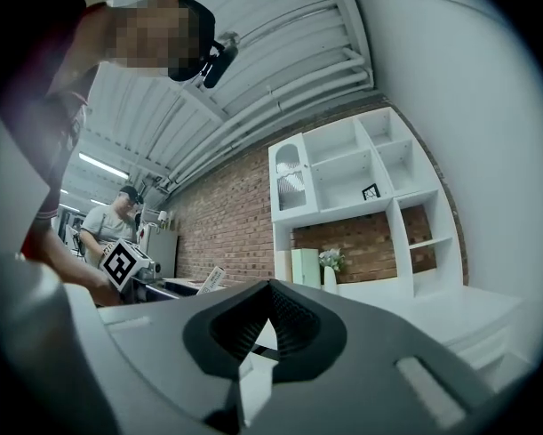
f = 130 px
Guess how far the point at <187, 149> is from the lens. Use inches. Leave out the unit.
81.2
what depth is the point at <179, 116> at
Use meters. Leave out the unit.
1.441
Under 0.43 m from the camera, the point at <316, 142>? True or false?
false
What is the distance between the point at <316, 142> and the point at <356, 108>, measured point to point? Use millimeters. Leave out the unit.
751
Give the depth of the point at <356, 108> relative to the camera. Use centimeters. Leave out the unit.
103.8
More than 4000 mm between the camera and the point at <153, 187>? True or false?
false
